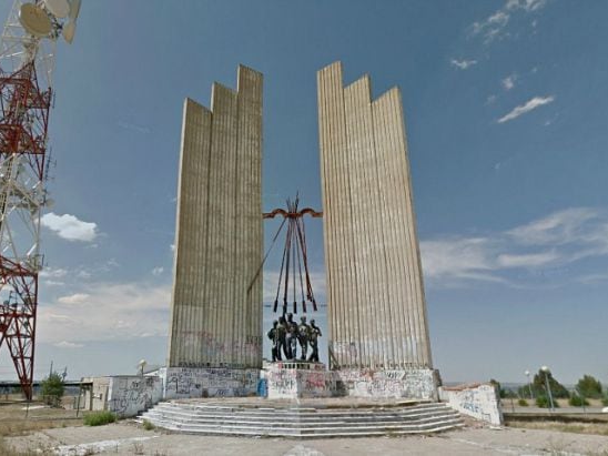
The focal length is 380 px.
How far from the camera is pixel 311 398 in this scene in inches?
620

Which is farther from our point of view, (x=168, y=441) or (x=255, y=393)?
(x=255, y=393)

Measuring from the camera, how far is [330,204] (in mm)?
20277

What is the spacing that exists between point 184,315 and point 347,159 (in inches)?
450

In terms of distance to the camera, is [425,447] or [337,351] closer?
[425,447]

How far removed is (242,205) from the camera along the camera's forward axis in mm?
20976

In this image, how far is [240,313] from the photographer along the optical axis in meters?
19.4

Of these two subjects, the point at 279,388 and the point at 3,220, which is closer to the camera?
the point at 279,388

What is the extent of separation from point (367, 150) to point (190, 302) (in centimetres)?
1169

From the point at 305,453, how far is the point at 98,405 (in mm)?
15738

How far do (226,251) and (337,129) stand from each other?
906 cm

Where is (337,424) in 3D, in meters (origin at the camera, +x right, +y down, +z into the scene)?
(0.95, 5.50, 10.62)

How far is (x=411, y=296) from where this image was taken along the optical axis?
54.8ft

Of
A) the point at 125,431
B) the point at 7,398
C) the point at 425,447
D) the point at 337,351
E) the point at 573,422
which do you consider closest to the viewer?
the point at 425,447

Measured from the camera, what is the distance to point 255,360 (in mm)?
19148

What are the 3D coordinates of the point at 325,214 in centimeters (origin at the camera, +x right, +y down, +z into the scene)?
(116, -71, 2023)

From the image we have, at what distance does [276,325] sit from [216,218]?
252 inches

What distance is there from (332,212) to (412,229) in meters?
4.46

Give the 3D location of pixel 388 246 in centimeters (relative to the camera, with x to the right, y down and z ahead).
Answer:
(400, 89, 1788)

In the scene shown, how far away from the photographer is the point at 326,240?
65.0 ft

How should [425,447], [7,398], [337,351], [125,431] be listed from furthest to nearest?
[7,398], [337,351], [125,431], [425,447]

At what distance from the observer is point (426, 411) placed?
1270 centimetres

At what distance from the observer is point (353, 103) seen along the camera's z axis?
826 inches
